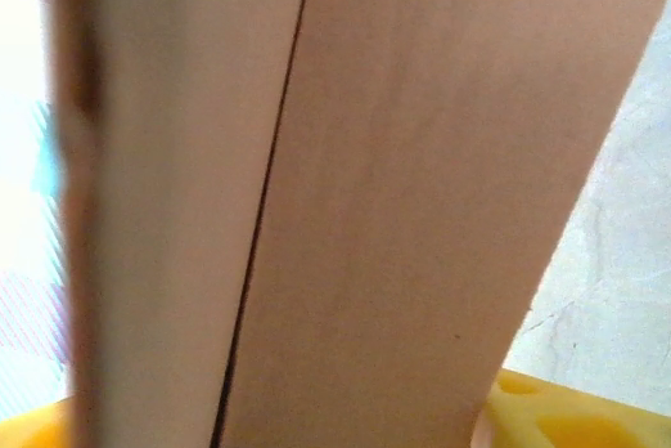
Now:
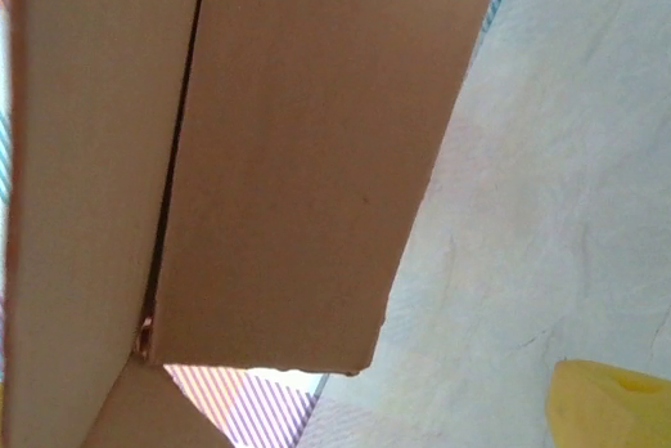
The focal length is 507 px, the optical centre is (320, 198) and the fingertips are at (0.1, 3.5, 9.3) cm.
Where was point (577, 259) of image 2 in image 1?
[590, 240]
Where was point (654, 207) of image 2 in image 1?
out of view
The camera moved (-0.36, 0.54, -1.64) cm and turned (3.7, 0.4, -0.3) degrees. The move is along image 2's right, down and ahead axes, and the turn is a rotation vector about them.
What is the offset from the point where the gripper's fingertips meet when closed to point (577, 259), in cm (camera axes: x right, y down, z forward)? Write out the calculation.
Match in image 1: (590, 240)
Lens distortion: small
With the camera's turn undone = (590, 240) rotated by (-3.7, -0.4, 0.3) degrees = (587, 274)
Parallax in y = 274 − 259 = 15 px
Pixels from centre = 274 − 198 = 76 px
Depth = (focal length × move down − pixels from centre × move ahead) / parallax = (507 × 0.54 − 76 × (-1.64)) / 15 = (273.78 − (-124.64)) / 15 = 398.42 / 15 = 26.6 cm
Right of the camera = (x − centre x) × depth / focal length = (577 − 320) × 26.6 / 507 = 13.5 cm
Down from the camera = (y − centre y) × depth / focal length = (259 − 198) × 26.6 / 507 = 3.2 cm
From the fingertips = (right, down, depth) − fingertips = (13.5, 3.2, 26.6) − (0.1, 3.5, 9.3) = (13.4, -0.3, 17.3) cm
Is that point where the fingertips would close? no
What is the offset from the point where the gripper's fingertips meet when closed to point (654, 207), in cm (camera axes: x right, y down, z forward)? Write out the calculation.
Match in image 1: out of view, so can't triangulate
Depth ≈ 22.8 cm
Right of the camera ≈ 15.2 cm
Down from the camera ≈ 0.4 cm
From the fingertips = (right, down, depth) − fingertips = (15.2, 0.4, 22.8) − (0.1, 3.5, 9.3) = (15.1, -3.1, 13.5) cm
Is that point where the fingertips would close? no
